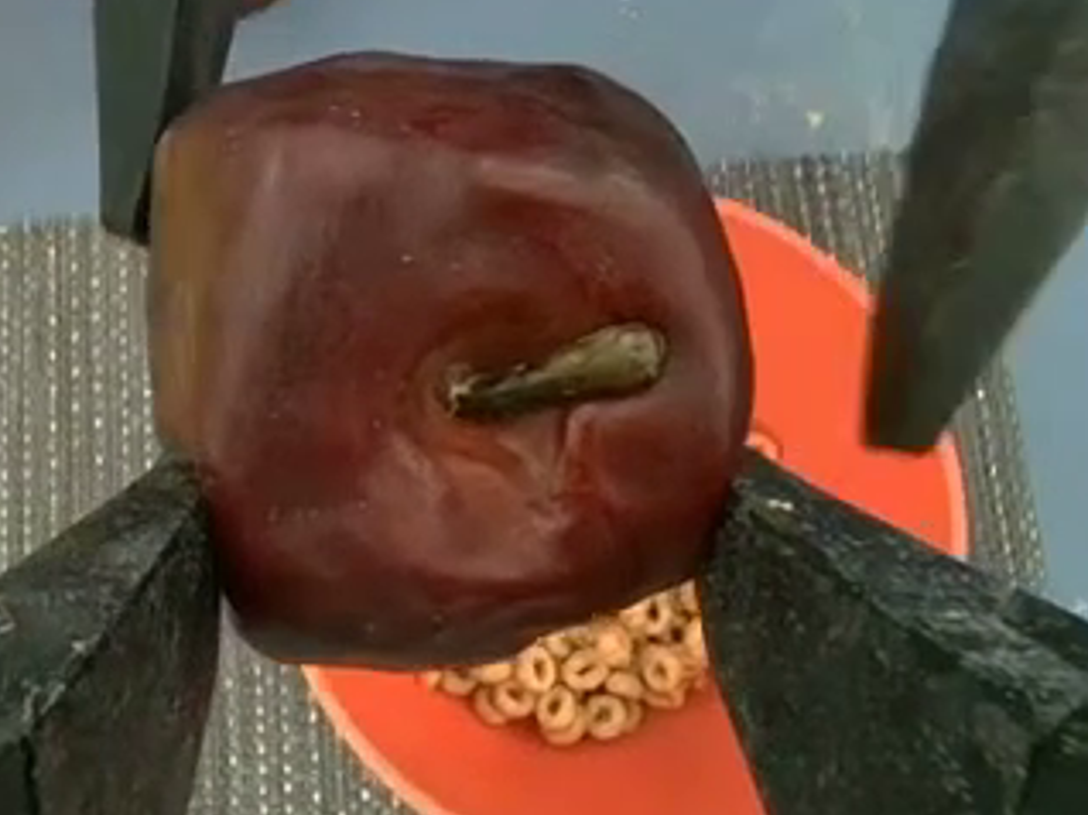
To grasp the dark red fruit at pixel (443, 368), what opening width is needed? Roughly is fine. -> Just about 5 centimetres.
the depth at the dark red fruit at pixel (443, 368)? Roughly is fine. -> The depth is 9 centimetres.
